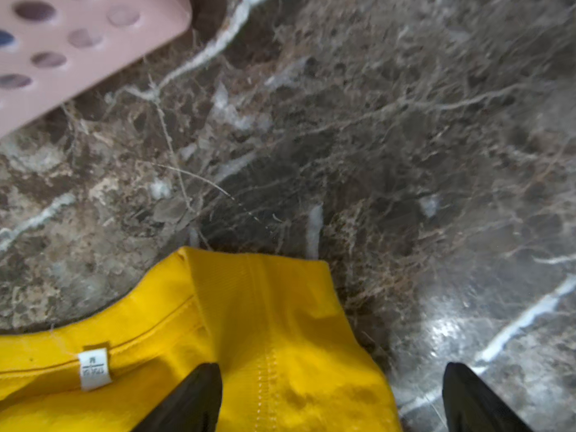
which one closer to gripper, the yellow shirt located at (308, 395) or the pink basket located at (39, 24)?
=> the yellow shirt
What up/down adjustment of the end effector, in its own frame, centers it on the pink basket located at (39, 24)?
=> 0.097 m up
